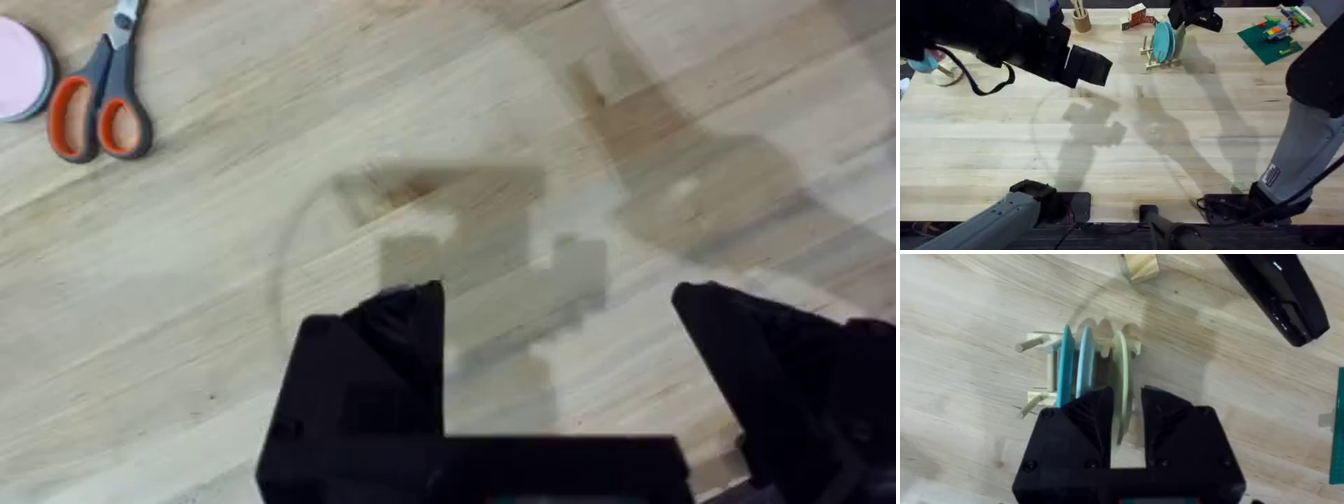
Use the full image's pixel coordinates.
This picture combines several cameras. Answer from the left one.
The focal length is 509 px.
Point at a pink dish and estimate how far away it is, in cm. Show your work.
Pixel: (22, 70)
Opposite edges: (29, 28), (29, 116)
Apparent size = 116 − 28 = 88 px
True size ≈ 6.9 cm
Depth = focal length × true size / apparent size = 509 × 6.9 / 88 = 39.9 cm
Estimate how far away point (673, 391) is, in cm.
45.5
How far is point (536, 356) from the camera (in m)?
0.448
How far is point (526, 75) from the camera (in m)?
0.432
